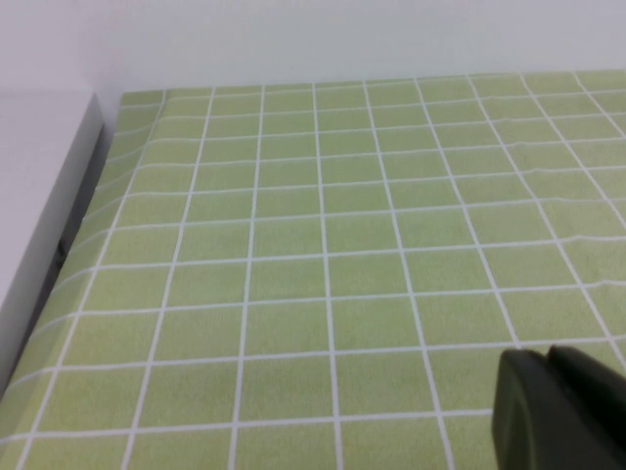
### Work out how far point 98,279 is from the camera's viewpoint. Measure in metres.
~0.343 meters

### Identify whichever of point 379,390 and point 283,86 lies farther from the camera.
point 283,86

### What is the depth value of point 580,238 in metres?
~0.350 meters

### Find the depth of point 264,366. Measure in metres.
~0.288 meters

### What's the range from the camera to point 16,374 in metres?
~0.296 meters

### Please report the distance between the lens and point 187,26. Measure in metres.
~0.491 meters

